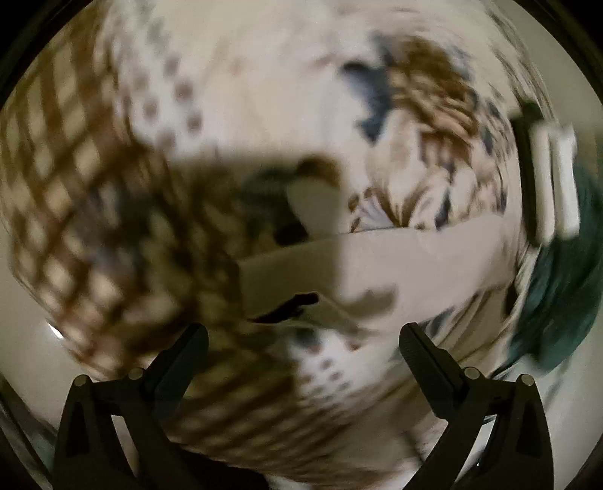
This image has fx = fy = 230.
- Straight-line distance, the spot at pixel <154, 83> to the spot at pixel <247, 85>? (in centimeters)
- approx 4.8 centimeters
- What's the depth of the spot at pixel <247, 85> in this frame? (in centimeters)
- It's 8.6 centimeters away.
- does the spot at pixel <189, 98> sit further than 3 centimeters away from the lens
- Yes
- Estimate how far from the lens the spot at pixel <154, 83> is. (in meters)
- Around 0.071 meters.
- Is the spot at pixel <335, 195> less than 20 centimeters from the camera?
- Yes
